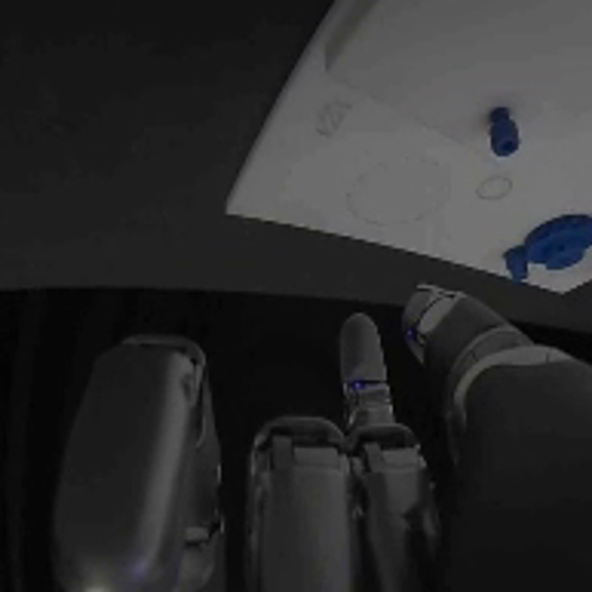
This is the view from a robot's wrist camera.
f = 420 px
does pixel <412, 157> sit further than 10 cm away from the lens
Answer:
yes
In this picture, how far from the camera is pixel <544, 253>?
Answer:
28.9 cm
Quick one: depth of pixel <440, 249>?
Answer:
31.3 cm
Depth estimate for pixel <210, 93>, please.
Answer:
18.2 cm
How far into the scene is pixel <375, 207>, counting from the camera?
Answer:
25.9 cm
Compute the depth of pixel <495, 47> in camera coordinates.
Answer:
13.6 cm
